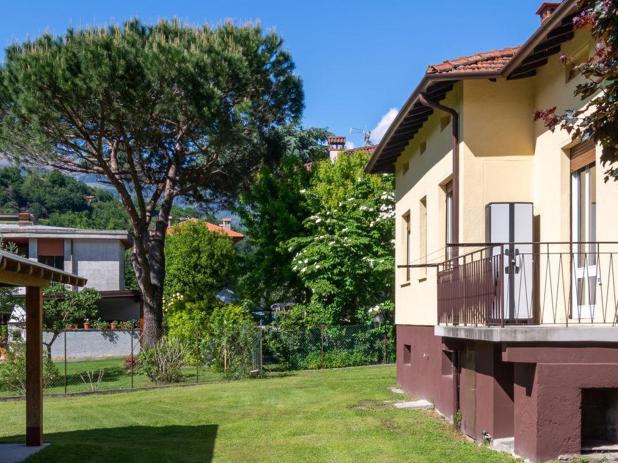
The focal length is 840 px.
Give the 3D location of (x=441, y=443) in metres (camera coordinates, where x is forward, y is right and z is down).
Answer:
(11.27, 1.80, 2.90)

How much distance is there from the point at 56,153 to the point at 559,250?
18.6 meters

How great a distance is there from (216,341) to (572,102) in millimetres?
15903

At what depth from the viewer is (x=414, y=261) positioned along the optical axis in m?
18.0

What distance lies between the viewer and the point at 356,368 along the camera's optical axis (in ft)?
84.0

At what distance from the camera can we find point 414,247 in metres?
17.8

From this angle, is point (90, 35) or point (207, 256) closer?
point (90, 35)

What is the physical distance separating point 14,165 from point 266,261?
1206cm

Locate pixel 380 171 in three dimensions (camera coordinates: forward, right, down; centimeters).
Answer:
(2182, 183, -151)

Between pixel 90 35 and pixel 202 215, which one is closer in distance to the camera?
pixel 90 35

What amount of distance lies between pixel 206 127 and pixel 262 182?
25.8ft

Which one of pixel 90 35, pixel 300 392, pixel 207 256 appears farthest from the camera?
pixel 207 256

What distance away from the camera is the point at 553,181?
458 inches

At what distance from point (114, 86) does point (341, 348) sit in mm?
10898

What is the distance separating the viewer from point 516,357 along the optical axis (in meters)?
9.55

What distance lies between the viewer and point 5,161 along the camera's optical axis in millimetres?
26492

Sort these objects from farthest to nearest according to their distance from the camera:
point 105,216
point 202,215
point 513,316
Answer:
1. point 105,216
2. point 202,215
3. point 513,316

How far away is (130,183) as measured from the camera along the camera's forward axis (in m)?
27.3

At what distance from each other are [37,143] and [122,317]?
79.7 feet

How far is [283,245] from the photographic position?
3346 centimetres

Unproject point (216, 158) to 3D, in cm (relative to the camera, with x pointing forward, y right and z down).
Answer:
(2714, -300, -231)

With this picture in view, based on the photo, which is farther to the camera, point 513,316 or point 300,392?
point 300,392

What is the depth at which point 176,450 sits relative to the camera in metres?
11.2
